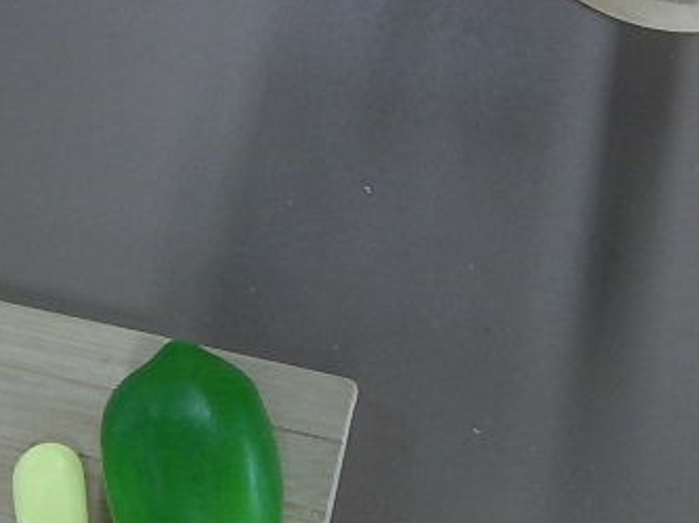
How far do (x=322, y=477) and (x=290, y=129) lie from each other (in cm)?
12.4

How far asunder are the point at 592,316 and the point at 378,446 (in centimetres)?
8.6

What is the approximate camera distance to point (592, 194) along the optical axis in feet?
1.131

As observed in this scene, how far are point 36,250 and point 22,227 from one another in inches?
0.40

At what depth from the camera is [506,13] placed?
359 mm

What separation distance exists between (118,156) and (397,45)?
0.109 m

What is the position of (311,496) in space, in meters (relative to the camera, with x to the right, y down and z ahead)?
(-0.012, 0.074, 0.306)

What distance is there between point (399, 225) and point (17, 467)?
5.85 inches

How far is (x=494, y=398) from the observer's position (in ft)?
1.080

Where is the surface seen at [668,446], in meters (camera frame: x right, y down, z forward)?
(0.107, 0.062, 0.326)

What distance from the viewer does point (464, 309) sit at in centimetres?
33.6

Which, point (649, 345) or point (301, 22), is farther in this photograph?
point (301, 22)

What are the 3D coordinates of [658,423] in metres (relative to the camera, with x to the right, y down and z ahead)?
(0.104, 0.054, 0.328)

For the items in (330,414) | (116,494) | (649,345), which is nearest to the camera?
(116,494)

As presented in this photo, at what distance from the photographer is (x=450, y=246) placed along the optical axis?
340 millimetres

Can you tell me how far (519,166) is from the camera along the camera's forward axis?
34.7 centimetres

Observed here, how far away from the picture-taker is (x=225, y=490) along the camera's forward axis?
26.3 centimetres

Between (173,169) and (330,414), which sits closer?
(330,414)

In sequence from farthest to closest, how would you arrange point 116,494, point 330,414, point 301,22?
point 301,22, point 330,414, point 116,494

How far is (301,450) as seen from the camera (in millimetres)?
309

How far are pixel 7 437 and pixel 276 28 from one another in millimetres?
171

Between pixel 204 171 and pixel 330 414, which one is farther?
pixel 204 171

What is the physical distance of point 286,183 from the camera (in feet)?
1.131
